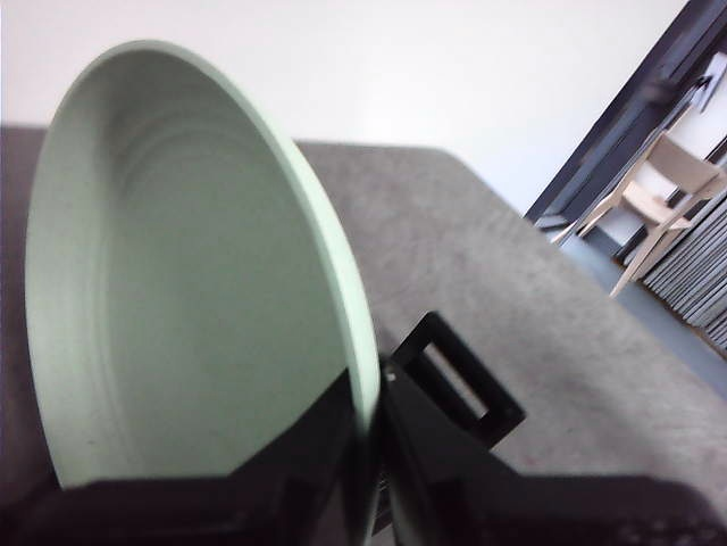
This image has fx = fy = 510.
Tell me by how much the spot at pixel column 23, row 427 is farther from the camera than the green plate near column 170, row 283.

0.119 m.

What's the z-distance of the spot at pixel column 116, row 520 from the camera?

0.053 m.

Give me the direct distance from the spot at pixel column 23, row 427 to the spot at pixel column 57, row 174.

0.193 m.

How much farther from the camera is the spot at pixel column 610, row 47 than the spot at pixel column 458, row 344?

0.685 m.

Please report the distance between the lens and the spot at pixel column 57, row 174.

0.210 m.

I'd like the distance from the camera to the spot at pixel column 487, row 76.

0.937 m.

